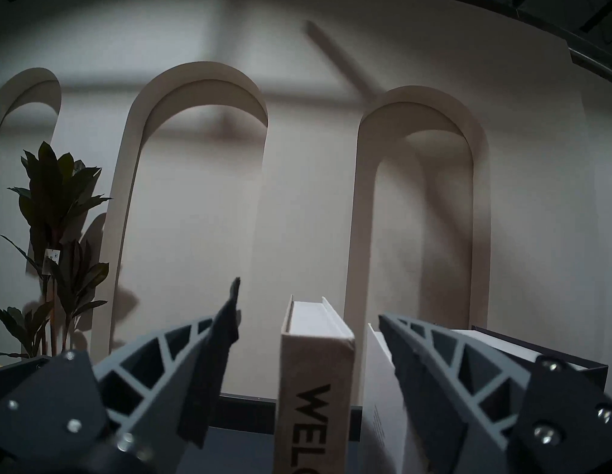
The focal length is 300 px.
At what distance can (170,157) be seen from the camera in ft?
5.62

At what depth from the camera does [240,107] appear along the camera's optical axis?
1759 millimetres

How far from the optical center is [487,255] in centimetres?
153.3

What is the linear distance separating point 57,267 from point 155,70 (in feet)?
3.93

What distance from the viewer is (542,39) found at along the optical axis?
1707 millimetres

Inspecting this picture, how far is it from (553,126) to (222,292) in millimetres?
2298

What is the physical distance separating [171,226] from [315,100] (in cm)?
108.2

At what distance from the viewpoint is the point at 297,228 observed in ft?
4.89

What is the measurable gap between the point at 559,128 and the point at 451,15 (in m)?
1.03

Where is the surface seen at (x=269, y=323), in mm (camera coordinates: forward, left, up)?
(1429, 177, -426)

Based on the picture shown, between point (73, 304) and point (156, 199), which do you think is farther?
point (156, 199)

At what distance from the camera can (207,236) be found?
1.66 meters

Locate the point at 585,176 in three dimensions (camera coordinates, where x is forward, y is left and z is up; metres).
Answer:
(1.586, -1.813, 0.389)

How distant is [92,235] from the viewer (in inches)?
57.01

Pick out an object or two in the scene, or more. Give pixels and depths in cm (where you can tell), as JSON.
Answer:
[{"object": "white book", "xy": [384, 413]}, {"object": "beige Welcome book", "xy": [315, 413], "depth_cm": 11.0}]

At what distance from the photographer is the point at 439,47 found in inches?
65.03

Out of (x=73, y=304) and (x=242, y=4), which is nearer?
(x=73, y=304)
